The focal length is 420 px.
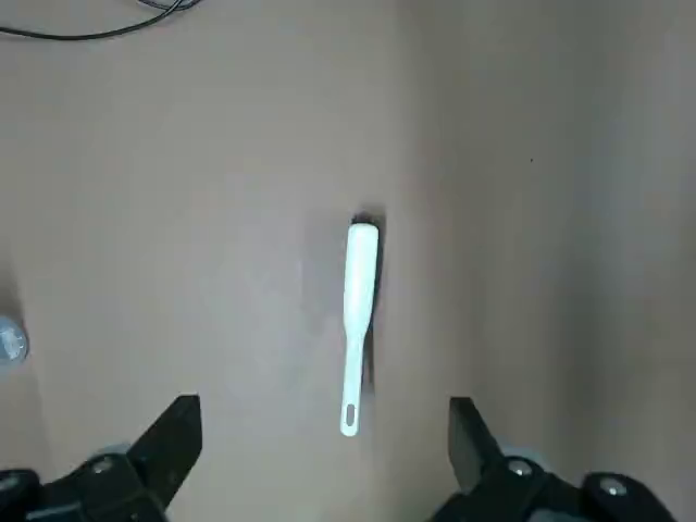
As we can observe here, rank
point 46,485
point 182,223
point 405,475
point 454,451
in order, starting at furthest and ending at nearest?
point 405,475 > point 182,223 > point 454,451 > point 46,485

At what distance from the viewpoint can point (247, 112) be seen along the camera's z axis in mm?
566

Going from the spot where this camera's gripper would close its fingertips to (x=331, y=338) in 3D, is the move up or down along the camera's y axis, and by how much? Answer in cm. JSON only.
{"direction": "down", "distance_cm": 5.4}

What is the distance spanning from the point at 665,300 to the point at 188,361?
2.279 ft

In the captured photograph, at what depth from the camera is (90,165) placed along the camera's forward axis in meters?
0.585

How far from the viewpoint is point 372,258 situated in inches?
21.87

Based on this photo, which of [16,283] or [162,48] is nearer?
[162,48]

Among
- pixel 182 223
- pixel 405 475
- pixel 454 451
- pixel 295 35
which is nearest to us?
pixel 454 451

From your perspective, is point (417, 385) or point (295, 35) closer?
point (295, 35)

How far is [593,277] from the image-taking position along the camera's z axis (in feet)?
1.932

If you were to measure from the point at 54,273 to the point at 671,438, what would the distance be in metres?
0.947

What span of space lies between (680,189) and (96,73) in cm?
80.4

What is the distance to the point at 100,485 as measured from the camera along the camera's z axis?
90 millimetres

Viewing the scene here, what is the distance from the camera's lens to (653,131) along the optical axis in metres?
0.553

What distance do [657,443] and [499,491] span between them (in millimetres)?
724

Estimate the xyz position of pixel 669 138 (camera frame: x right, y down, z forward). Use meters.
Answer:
(0.424, -0.170, 0.554)

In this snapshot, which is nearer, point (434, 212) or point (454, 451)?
point (454, 451)

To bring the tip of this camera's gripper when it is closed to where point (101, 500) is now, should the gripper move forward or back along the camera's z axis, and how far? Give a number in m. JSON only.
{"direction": "back", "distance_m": 0.073}

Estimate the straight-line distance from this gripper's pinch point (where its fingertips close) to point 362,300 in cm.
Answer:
40.3

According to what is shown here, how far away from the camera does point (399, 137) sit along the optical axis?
1.856 feet

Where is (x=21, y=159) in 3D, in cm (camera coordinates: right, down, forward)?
(-46.1, -15.1, 58.6)

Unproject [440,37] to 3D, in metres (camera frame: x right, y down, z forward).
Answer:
(0.118, -0.298, 0.543)

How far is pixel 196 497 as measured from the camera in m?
0.668

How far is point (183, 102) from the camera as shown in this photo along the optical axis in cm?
56.7

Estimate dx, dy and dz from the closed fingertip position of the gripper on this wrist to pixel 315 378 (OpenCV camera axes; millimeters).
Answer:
(-42, 116, 472)

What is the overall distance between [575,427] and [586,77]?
49.7cm

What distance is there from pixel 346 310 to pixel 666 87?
0.508 metres
